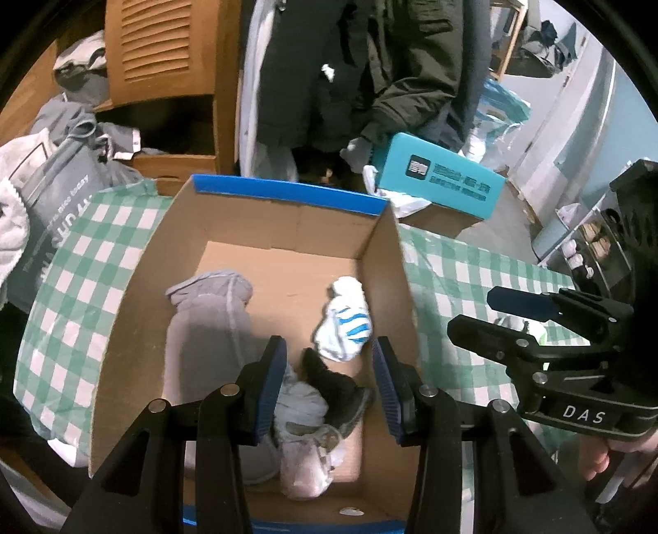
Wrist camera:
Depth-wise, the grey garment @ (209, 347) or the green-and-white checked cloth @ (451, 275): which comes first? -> the grey garment
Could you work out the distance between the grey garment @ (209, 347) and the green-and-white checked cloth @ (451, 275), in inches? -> 13.8in
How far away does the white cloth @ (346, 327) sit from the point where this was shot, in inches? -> 9.3in
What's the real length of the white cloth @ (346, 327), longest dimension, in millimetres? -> 90mm
